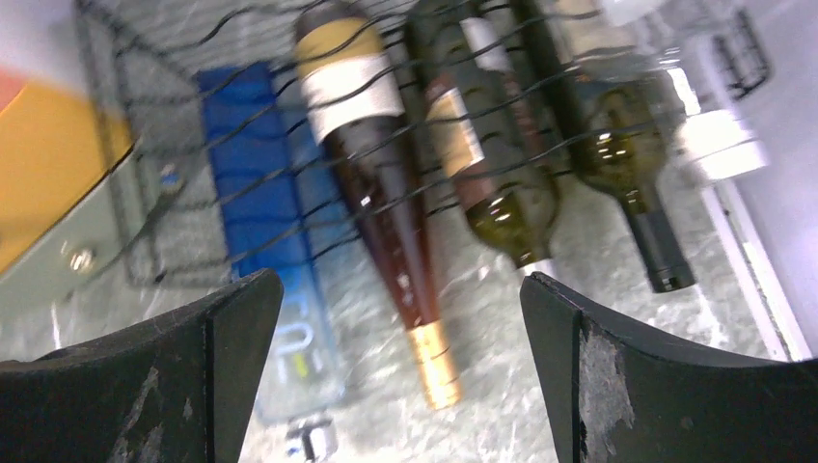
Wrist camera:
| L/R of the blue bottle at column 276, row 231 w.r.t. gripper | left |
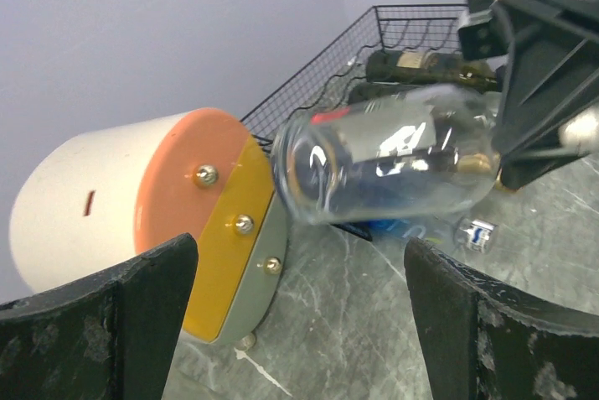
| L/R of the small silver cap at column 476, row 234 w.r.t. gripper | right |
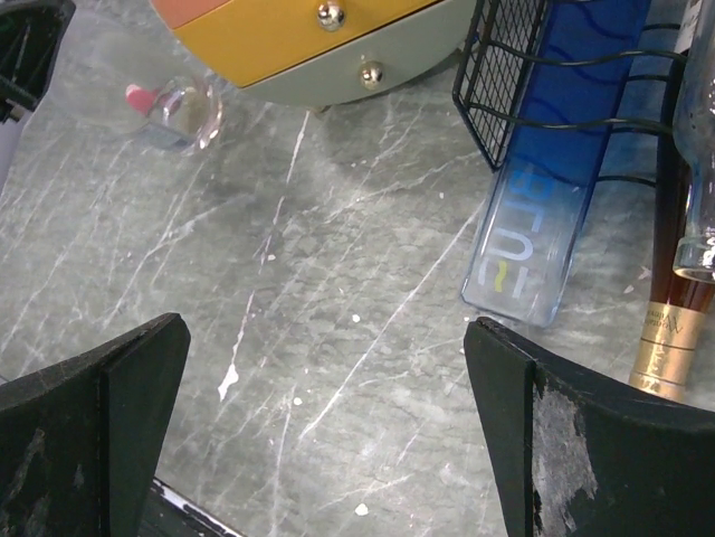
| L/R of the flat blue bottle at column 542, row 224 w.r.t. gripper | right |
